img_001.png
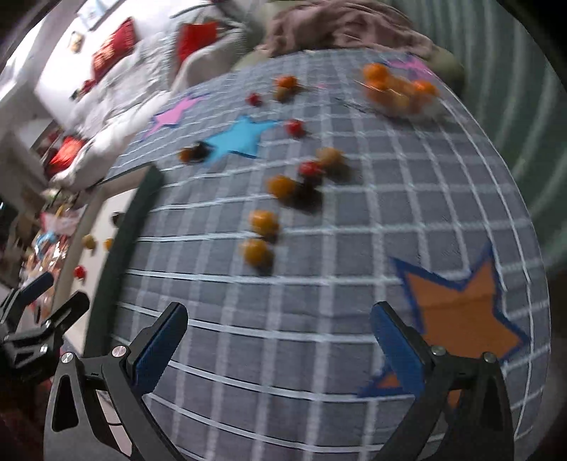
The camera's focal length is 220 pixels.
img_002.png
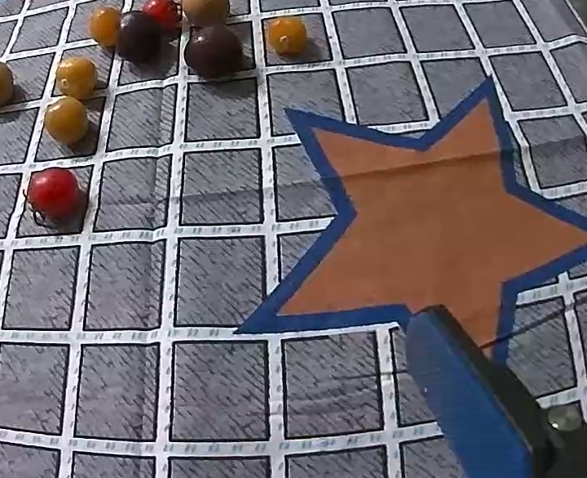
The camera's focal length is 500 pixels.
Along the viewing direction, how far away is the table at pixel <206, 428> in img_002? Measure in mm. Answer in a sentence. The camera sees the table at pixel <206, 428> in img_002 at a depth of 167 millimetres.
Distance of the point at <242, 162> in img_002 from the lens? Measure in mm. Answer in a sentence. From the lens, the point at <242, 162> in img_002 is about 216 millimetres away.
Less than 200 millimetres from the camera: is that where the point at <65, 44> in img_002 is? No.
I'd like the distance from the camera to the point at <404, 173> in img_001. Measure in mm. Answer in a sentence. The z-distance from the camera to the point at <404, 173> in img_001 is 180 millimetres.
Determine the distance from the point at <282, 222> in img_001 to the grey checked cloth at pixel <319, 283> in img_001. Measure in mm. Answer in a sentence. A string stretched from the point at <282, 222> in img_001 to the grey checked cloth at pixel <319, 283> in img_001 would measure 65 millimetres.
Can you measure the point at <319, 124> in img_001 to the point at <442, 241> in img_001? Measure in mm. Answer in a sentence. In the real scene, the point at <319, 124> in img_001 and the point at <442, 241> in img_001 are separated by 199 millimetres, point to point.
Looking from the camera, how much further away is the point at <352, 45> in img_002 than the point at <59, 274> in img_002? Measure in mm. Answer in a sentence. The depth of the point at <352, 45> in img_002 minus the depth of the point at <59, 274> in img_002 comes out to 49 millimetres.
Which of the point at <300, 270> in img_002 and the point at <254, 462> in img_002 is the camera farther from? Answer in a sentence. Of the point at <300, 270> in img_002 and the point at <254, 462> in img_002, the more remote from the camera is the point at <300, 270> in img_002.
